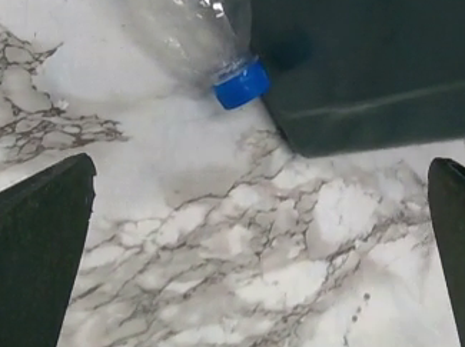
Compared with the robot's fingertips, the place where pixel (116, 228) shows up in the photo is lower.
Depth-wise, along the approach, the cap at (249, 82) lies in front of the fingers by 12 centimeters.
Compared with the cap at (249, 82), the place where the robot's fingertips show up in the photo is lower.
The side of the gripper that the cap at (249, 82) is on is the left.
